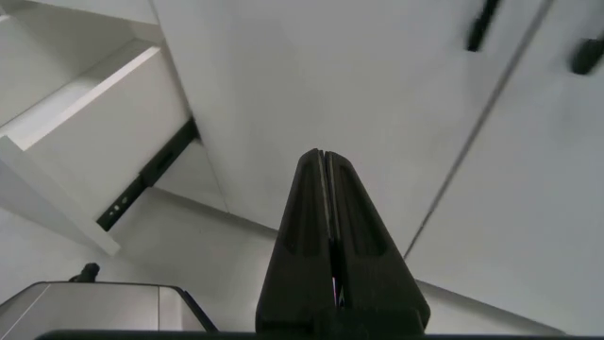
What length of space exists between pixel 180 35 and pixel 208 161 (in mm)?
240

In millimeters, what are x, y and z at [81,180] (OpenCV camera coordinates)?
(-262, 13, 367)

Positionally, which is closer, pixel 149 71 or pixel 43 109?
pixel 149 71

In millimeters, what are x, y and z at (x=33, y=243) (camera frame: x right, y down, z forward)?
(-654, 179, 752)

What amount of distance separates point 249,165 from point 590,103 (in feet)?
1.424

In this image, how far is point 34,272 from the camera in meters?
0.706

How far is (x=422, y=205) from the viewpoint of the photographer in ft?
1.512

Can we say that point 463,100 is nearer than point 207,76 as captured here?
Yes

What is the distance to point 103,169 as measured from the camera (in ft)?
1.278

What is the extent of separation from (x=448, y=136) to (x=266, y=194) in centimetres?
33.2

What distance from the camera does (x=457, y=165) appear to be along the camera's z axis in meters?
0.384

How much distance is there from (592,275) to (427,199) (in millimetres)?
277

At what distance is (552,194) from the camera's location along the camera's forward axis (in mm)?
371

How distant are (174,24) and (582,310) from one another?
0.787m

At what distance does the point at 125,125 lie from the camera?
0.399 metres

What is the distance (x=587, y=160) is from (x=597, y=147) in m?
0.018

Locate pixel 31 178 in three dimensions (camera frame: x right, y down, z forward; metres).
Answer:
(-0.281, 0.009, 0.321)

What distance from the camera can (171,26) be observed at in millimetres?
372

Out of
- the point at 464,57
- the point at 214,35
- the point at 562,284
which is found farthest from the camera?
the point at 562,284

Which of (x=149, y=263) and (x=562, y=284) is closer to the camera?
(x=562, y=284)

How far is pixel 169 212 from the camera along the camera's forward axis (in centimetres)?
78.9

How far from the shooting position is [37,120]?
0.523 meters

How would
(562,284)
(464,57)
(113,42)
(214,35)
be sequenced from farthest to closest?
(113,42) > (562,284) > (214,35) > (464,57)
